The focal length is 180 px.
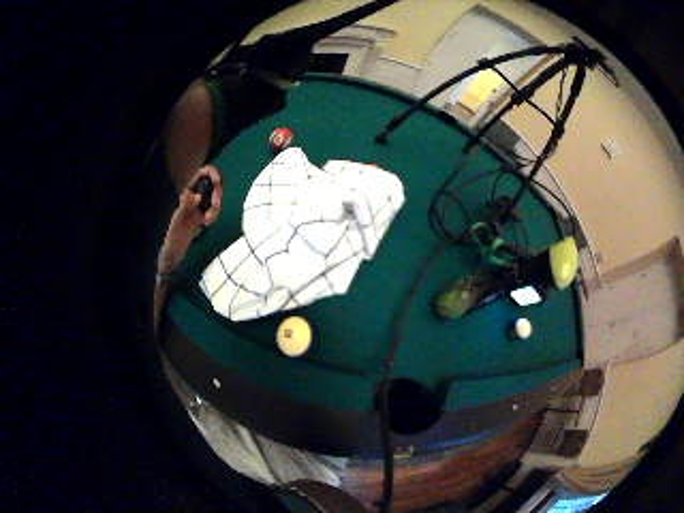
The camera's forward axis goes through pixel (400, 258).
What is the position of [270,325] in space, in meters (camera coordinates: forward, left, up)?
(0.197, 0.192, -0.099)

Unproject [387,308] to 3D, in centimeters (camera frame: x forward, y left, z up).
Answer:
(28.2, 2.2, -8.3)

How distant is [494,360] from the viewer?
315mm

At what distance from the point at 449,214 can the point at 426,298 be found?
0.221 meters

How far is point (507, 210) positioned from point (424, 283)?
1.025 feet

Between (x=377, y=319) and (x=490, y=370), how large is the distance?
0.281 m

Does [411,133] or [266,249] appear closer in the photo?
[266,249]

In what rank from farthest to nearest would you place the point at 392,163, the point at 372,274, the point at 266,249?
the point at 392,163
the point at 372,274
the point at 266,249

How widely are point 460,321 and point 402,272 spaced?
153mm

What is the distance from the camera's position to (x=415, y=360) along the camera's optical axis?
267mm

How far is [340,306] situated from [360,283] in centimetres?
5.0

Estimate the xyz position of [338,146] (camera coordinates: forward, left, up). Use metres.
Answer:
(0.356, 0.153, 0.277)

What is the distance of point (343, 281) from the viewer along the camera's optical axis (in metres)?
0.254

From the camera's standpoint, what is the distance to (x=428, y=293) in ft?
1.046

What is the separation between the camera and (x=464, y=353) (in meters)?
0.301

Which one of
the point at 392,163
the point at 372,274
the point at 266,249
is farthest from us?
the point at 392,163

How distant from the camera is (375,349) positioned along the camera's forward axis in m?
0.249

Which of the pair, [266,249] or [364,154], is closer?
[266,249]

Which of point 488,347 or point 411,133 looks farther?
point 411,133

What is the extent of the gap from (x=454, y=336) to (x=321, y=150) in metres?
0.496

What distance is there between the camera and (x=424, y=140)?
0.510 meters

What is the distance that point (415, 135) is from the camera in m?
0.502

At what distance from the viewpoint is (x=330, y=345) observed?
0.223m
